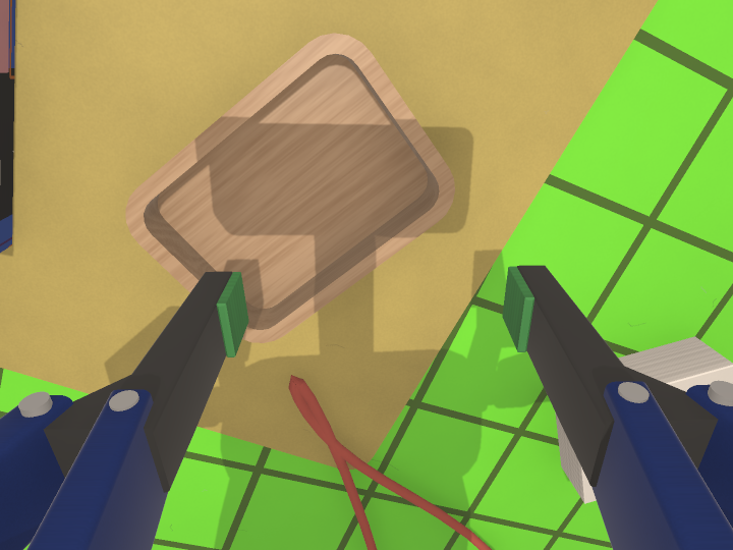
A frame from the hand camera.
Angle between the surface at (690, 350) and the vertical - 0°
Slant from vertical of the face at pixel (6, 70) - 0°
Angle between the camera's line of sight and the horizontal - 66°
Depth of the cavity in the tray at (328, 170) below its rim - 15 mm
